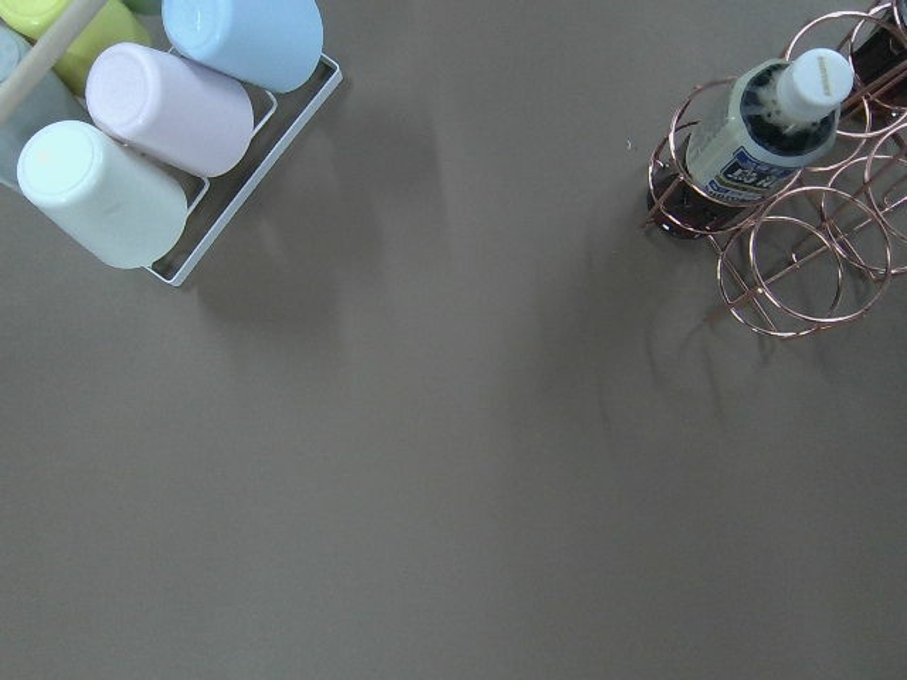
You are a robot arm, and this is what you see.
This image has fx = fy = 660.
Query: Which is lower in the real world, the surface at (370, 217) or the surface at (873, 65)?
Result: The surface at (370, 217) is lower.
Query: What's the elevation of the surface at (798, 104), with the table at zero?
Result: Its height is 20.0 centimetres.
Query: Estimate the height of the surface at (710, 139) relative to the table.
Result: It's 13.7 centimetres up.
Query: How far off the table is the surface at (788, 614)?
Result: It's 0.0 centimetres up.
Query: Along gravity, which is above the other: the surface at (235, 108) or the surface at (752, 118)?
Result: It's the surface at (752, 118).
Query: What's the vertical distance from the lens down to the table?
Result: The camera is at 51.6 centimetres.
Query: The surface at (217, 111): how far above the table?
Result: Its height is 11.2 centimetres.
